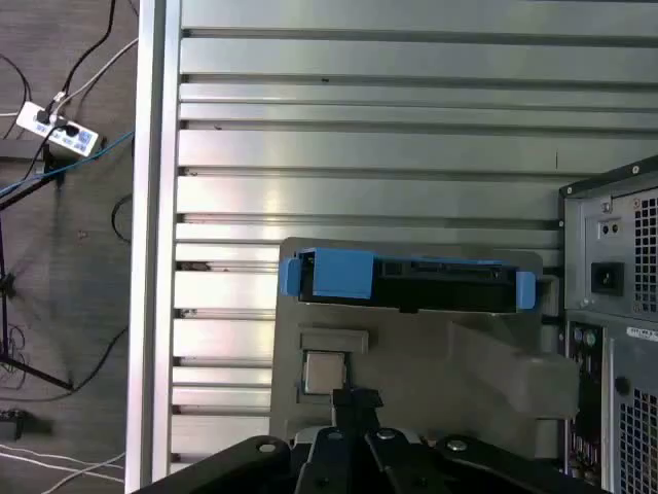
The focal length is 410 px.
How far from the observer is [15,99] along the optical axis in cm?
119.6

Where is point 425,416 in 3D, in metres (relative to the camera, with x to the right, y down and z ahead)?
(0.079, 0.133, 0.327)

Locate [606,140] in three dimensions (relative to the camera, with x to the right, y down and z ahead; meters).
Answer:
(0.240, -0.095, 0.346)

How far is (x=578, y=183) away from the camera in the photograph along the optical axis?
319 mm

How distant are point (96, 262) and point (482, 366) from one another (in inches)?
47.55

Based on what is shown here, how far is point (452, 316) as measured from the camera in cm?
33.1

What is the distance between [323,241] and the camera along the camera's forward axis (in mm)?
334

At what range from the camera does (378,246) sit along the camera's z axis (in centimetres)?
33.8

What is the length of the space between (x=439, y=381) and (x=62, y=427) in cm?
127.1

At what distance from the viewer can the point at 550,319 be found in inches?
13.37

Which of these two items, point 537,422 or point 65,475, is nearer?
point 537,422

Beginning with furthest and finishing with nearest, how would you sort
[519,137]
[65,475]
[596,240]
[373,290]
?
[65,475]
[519,137]
[596,240]
[373,290]

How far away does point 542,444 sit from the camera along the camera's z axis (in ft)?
1.092

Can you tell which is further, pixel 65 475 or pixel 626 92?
pixel 65 475

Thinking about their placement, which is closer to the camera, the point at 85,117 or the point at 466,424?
the point at 466,424

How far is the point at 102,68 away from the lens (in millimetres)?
1206

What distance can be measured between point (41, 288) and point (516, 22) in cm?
132.9

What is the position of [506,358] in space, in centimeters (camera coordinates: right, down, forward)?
(9.6, 5.7, 21.7)

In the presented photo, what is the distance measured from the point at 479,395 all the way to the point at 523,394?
0.143 meters

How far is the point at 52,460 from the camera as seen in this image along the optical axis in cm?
116.9

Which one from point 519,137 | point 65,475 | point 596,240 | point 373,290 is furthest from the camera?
point 65,475

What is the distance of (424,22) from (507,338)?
277mm

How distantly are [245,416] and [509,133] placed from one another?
32.8 cm
